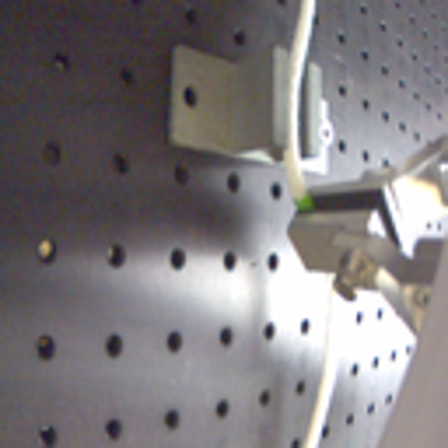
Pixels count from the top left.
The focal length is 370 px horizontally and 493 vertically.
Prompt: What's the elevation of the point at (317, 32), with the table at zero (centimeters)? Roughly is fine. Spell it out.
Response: zero centimetres

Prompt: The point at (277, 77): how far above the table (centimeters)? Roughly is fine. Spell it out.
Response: three centimetres

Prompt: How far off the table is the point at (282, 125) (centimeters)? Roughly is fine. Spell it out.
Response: three centimetres

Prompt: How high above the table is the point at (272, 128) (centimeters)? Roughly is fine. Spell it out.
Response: three centimetres

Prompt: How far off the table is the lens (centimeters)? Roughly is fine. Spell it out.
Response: thirteen centimetres

